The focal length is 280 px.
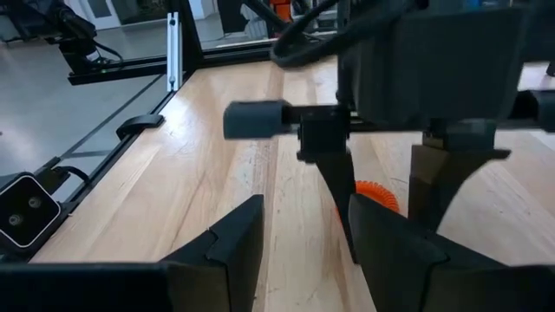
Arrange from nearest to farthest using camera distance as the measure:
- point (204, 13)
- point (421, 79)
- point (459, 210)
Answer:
point (421, 79), point (459, 210), point (204, 13)

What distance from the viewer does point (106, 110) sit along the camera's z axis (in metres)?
2.492

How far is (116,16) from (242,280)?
617.8cm

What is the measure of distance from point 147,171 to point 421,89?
10.70 inches

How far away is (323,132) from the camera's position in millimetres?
145

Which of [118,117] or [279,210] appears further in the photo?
[118,117]

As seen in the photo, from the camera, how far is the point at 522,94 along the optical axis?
0.419 feet

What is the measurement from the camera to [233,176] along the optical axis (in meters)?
0.261

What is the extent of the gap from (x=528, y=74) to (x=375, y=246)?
0.416 meters

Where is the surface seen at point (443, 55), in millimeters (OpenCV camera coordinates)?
(48, -30, 82)

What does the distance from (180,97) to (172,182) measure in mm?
226

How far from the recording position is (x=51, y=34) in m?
0.514

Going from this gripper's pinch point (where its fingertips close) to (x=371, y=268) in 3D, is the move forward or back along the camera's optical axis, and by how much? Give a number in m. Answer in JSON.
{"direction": "back", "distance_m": 0.023}

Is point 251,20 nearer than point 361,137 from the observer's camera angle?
No

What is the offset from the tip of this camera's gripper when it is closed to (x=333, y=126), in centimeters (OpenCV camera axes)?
(1.8, -3.5, 3.5)

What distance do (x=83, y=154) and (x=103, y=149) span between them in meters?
0.129

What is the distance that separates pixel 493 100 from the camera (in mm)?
84

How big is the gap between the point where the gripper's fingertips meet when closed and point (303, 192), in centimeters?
12.2

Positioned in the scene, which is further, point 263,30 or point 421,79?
point 263,30

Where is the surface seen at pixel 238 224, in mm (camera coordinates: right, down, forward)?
(-11, 18, 77)

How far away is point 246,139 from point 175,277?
115mm

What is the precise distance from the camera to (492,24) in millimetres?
76

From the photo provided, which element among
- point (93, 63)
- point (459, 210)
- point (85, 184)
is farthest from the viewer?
point (93, 63)

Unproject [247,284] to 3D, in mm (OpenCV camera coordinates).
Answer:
(-8, 35, 77)

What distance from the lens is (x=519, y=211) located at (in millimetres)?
186

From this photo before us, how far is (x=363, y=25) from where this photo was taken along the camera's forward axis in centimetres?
9.0

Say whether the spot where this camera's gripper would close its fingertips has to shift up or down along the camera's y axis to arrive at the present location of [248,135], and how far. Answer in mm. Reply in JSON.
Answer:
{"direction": "up", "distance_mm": 30}
